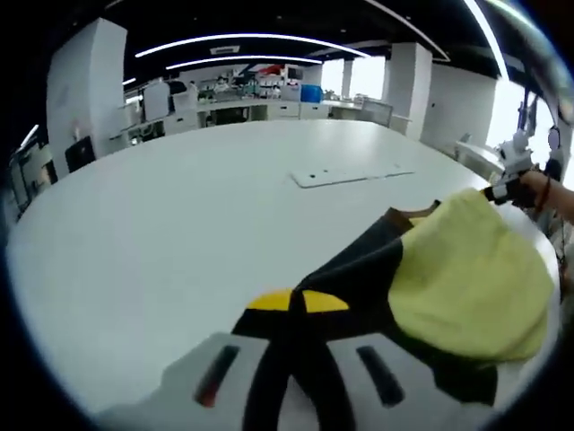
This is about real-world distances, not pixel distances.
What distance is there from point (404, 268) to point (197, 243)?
0.203m

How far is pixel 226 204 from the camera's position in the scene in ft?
0.798

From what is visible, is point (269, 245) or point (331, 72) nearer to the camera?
point (269, 245)

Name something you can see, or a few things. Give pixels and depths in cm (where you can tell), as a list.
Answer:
- yellow-and-dark garment [466, 278]
- flat white plate [351, 174]: 33.3 cm
- broad white table [161, 233]: 18.8 cm

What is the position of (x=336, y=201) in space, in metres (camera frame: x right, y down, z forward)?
(0.059, -0.014, 0.260)

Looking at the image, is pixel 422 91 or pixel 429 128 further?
pixel 429 128

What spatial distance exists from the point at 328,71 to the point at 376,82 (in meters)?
2.204

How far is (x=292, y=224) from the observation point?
217 mm

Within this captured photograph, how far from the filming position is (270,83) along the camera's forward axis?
4986 mm

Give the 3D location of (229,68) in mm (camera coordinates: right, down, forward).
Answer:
(-2234, -4862, 4803)

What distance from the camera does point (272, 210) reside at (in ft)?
0.776

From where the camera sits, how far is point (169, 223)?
204mm

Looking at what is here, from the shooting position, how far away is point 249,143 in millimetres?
476

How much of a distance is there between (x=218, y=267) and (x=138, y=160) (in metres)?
0.516

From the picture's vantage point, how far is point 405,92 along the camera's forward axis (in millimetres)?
3035

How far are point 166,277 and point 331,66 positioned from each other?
7.586 m

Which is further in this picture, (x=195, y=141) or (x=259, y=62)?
(x=259, y=62)

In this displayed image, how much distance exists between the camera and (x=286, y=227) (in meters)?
0.212
